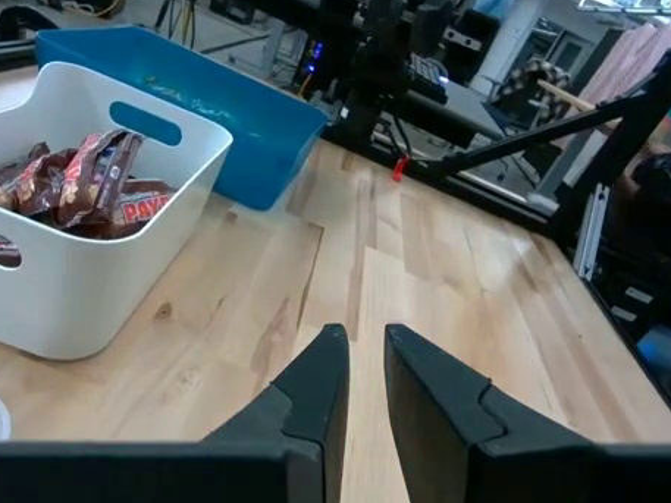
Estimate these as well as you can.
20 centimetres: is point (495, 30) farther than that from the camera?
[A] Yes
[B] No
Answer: A
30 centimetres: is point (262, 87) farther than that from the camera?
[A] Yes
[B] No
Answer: A
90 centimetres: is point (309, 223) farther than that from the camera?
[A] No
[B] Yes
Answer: A
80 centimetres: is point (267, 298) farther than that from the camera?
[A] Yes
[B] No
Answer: B
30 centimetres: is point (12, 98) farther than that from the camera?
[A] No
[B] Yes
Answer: B
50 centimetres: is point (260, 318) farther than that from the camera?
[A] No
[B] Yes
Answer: A
